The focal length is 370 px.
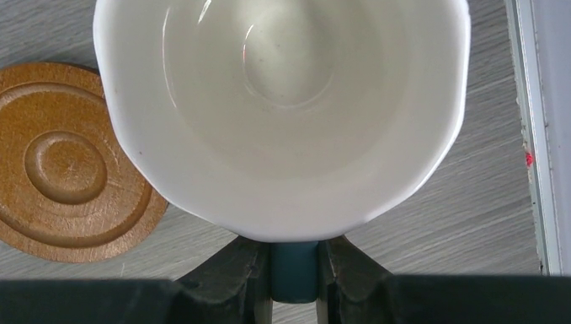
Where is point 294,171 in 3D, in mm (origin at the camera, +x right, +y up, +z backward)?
(3, -3, -100)

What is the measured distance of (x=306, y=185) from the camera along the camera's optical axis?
0.320ft

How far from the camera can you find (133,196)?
203 mm

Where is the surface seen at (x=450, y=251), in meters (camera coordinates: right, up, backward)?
(0.110, -0.059, -0.235)

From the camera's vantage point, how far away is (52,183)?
0.201 meters

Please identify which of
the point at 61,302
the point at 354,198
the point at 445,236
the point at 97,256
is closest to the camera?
the point at 61,302

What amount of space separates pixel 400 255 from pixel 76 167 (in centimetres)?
20.0

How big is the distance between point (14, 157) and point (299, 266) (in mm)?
180

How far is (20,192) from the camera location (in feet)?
0.652

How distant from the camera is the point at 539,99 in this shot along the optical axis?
8.24 inches

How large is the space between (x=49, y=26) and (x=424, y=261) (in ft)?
0.827

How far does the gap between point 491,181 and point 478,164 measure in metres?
0.016

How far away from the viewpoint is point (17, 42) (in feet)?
0.612

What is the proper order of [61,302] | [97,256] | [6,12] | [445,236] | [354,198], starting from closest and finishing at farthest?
[61,302], [354,198], [6,12], [97,256], [445,236]

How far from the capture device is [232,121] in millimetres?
109

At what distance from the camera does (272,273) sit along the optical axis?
83mm

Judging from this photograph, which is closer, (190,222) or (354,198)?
(354,198)

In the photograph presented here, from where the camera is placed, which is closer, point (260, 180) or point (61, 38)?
point (260, 180)

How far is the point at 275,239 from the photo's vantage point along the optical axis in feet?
0.319

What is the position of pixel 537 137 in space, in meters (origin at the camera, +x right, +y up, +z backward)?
(0.155, 0.015, -0.216)

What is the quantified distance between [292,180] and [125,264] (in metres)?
0.172

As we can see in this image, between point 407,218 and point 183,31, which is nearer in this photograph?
point 183,31

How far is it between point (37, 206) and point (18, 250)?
0.134 ft
